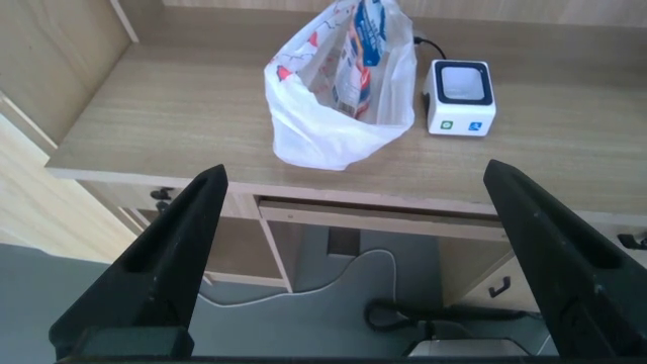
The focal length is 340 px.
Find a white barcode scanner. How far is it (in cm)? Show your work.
Location: (457, 90)
Edges: (458, 134), (461, 60)
Span in pixels = √((461 − 458)² + (134 − 60)²) = 74 px
Physical span ≈ 11.8 cm
Depth = focal length × physical span / span in pixels = 340 × 11.8 / 74 = 54.2 cm
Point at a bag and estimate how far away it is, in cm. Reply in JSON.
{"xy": [325, 141], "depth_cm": 44.3}
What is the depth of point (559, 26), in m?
0.691
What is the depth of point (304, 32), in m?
0.496
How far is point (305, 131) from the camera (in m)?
0.436
